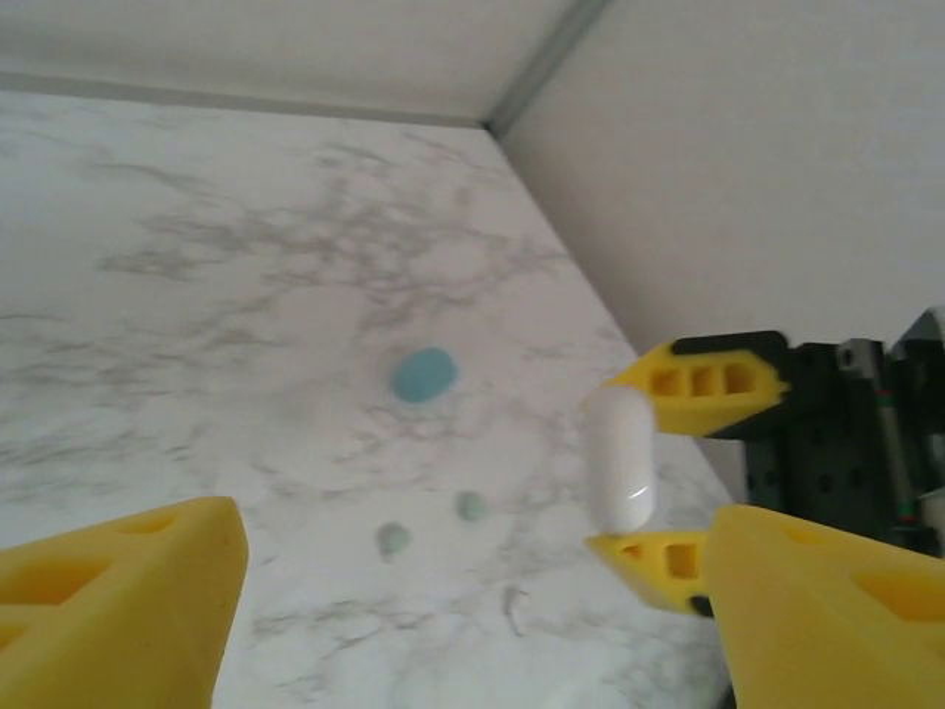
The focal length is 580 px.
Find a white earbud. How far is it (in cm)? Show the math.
Location: (617, 412)
Opposite edges: (620, 387), (620, 532)
Apparent size = 532 - 387 = 145 px
True size ≈ 4.2 cm
Distance = focal length · true size / apparent size = 580 · 4.2 / 145 = 16.8 cm
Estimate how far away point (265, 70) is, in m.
0.591
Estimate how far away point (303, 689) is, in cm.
34.2
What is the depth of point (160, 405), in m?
0.380
